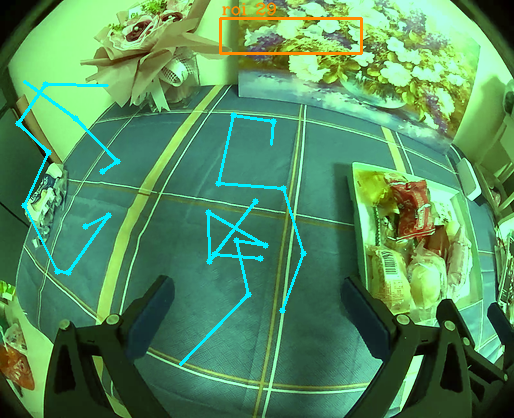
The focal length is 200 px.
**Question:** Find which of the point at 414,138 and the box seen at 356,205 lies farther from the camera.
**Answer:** the point at 414,138

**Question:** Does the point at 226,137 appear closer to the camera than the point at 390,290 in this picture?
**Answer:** no

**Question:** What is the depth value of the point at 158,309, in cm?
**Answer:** 8.2 centimeters

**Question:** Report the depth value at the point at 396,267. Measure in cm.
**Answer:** 17.3 centimeters

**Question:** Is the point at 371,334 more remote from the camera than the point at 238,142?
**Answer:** no

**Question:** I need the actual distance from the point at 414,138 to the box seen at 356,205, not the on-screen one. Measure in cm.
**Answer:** 35.4 centimeters

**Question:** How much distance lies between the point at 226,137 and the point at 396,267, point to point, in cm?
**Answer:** 33.1 centimeters

